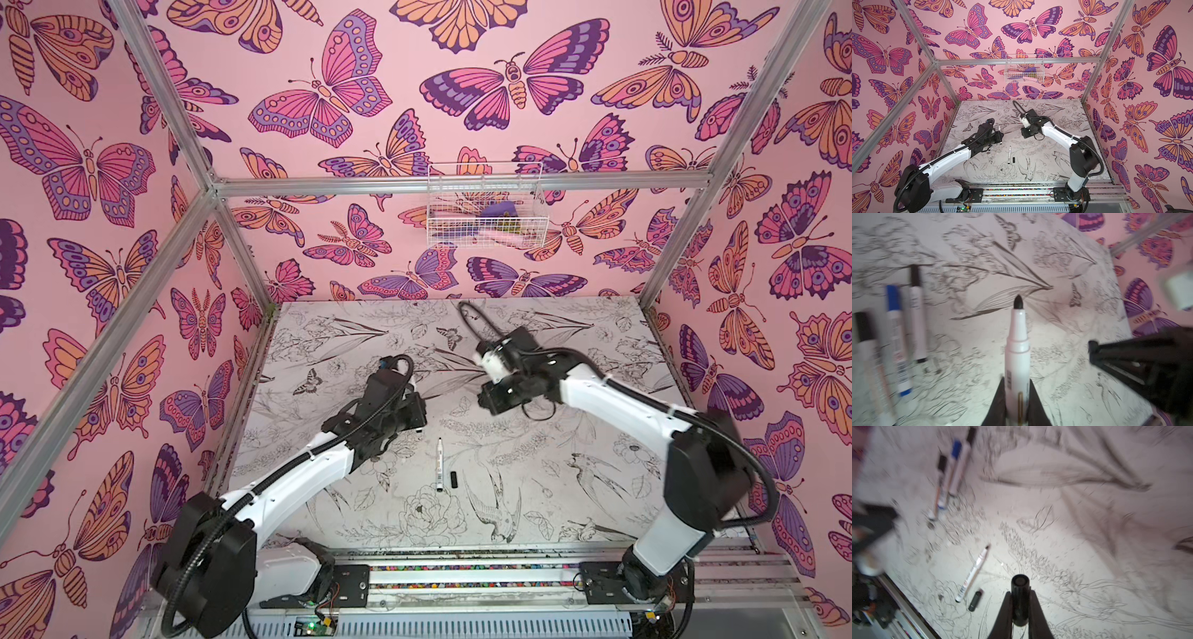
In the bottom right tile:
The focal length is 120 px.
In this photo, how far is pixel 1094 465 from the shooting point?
0.600ft

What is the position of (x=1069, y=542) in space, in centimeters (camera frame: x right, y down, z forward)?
(8.1, 1.8, 19.2)

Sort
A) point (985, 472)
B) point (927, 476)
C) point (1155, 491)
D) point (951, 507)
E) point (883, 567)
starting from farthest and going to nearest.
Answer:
point (883, 567) → point (927, 476) → point (951, 507) → point (985, 472) → point (1155, 491)

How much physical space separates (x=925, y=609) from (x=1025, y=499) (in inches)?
12.97

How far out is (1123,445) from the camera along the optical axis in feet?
0.566

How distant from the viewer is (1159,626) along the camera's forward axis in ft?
0.523

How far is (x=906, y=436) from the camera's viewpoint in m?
0.304

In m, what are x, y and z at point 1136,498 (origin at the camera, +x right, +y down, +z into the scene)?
(0.164, -0.041, 0.168)

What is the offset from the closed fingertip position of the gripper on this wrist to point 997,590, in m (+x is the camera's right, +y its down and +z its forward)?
(-0.041, 0.058, 0.134)

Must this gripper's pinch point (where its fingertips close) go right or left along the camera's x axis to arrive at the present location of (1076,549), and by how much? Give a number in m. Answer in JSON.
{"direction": "right", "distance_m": 0.092}

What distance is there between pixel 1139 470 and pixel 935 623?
465 mm

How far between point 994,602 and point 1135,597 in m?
0.222

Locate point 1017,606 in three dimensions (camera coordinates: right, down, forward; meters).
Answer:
(-0.002, 0.050, 0.083)

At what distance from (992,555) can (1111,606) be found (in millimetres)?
204

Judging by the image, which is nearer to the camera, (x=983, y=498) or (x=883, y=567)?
(x=983, y=498)

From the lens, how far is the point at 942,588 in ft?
0.874

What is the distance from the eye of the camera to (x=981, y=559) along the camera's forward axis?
9.30 inches

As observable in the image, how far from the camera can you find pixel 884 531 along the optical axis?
0.355 ft

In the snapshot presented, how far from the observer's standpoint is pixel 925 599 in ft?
0.921

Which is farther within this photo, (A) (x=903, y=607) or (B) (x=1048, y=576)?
(A) (x=903, y=607)

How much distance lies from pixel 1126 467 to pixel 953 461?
30.3 centimetres

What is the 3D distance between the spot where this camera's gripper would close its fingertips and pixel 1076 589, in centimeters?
13.6

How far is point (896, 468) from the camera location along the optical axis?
0.313 meters

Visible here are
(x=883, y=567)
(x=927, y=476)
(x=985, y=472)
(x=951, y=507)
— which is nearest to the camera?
(x=985, y=472)

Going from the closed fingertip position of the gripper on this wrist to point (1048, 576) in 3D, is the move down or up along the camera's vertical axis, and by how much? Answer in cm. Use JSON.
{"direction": "down", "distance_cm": 2.3}

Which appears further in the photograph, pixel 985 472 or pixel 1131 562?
pixel 985 472

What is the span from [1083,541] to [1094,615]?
0.105 m
